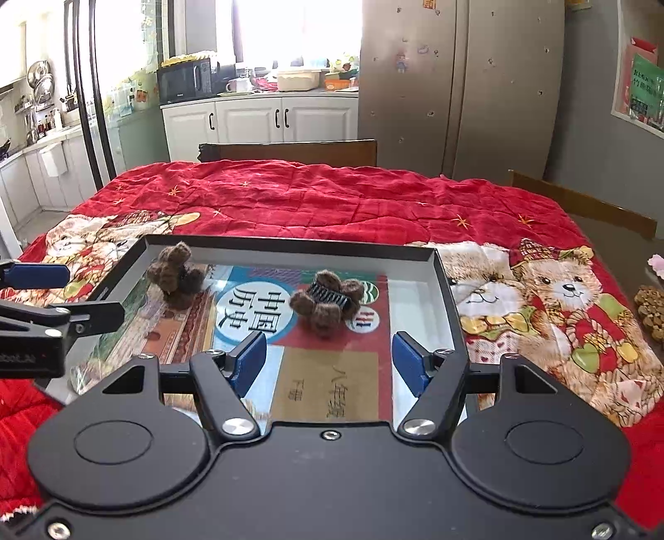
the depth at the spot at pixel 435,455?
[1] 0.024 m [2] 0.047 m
[2] 0.047 m
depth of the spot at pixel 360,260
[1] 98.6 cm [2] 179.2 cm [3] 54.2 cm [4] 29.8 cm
[4] 29.8 cm
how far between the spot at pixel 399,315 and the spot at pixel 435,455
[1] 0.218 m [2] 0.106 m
[1] 0.218 m
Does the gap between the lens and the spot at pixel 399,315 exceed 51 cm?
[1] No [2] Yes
[1] No
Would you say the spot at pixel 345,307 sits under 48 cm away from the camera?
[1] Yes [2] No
[1] Yes
